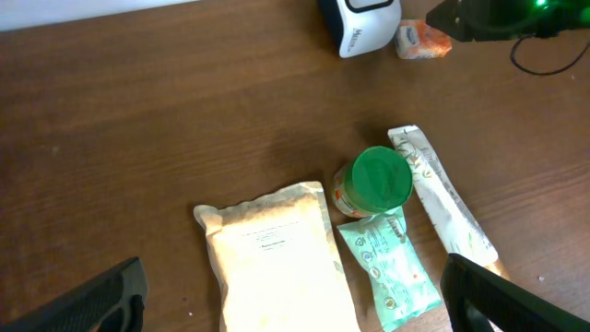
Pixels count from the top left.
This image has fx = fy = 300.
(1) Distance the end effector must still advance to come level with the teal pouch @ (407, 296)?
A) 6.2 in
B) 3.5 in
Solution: A) 6.2 in
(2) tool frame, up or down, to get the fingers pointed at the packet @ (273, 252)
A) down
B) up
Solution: A) down
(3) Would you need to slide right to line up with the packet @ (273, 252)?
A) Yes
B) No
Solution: B) No
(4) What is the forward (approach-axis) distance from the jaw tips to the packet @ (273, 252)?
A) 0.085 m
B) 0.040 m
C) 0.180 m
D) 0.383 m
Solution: C) 0.180 m
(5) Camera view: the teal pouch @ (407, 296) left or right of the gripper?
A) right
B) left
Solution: A) right
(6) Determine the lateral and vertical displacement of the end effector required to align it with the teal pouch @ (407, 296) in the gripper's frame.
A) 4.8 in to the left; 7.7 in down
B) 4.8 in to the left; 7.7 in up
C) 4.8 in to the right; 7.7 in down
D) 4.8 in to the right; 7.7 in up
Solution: C) 4.8 in to the right; 7.7 in down
